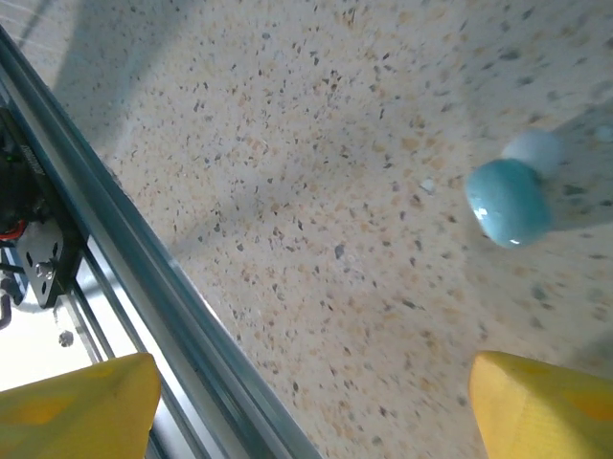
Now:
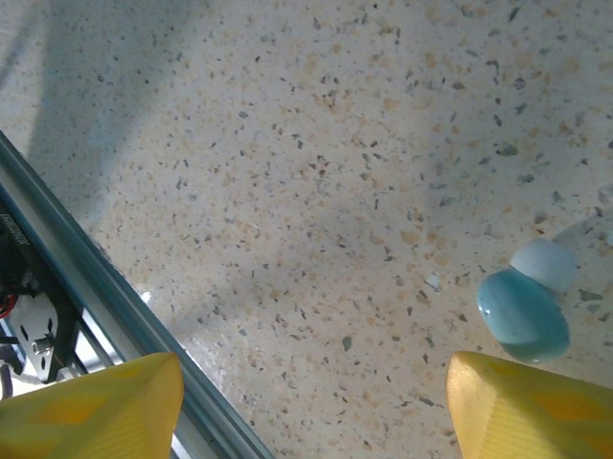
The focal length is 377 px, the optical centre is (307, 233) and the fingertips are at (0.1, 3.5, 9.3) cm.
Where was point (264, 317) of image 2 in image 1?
[262, 231]
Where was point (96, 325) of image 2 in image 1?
[98, 250]
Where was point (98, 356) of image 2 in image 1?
[96, 281]
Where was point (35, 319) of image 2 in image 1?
[42, 245]
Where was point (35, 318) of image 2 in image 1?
[42, 244]
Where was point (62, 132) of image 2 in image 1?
[90, 63]
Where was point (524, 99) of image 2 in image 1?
[531, 4]
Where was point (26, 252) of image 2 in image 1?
[40, 181]
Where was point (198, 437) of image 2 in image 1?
[187, 366]
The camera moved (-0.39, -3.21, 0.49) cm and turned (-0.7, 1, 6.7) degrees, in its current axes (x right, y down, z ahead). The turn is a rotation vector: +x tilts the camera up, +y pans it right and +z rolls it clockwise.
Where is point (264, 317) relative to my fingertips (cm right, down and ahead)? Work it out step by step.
Match in image 1: (262, 231)
Lens distortion: small
Without the rotation = (262, 231) rotated by (0.7, -1, -6.7) degrees = (255, 232)
Shift in y = 232 - 317 = -85 px
Pixels from centre = 232 - 233 = -1 px
Depth = (focal length × move down - pixels from centre × move ahead) / shift = (377 × (-3.21) - (-1) × 0.49) / (-85) = (-1210.17 - (-0.49)) / (-85) = -1209.68 / (-85) = 14.2 cm
Right of the camera = (x - centre x) × depth / focal length = (264 - 307) × 14.2 / 377 = -1.6 cm
Down from the camera = (y - centre y) × depth / focal length = (317 - 233) × 14.2 / 377 = 3.2 cm
From the fingertips = (right, down, depth) - fingertips = (-1.6, 3.2, 14.2) - (0.1, 3.5, 9.3) = (-1.7, -0.3, 4.9) cm
If I closed now, would that point be between the fingertips? no
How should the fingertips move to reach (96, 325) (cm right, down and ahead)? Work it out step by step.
Match in image 1: (98, 250)
Lens distortion: small
Without the rotation = (98, 250) rotated by (0.7, -1, -6.7) degrees = (93, 270)
Shift in y = 270 - 325 = -55 px
Pixels from centre = 270 - 233 = 37 px
Depth = (focal length × move down - pixels from centre × move ahead) / shift = (377 × (-3.21) - 37 × 0.49) / (-55) = (-1210.17 - 18.13) / (-55) = -1228.3 / (-55) = 22.3 cm
Right of the camera ≈ -12.6 cm
Down from the camera ≈ 5.6 cm
From the fingertips = (right, down, depth) - fingertips = (-12.6, 5.6, 22.3) - (0.1, 3.5, 9.3) = (-12.7, 2.1, 13.0) cm
If I closed now, would that point be between the fingertips? no
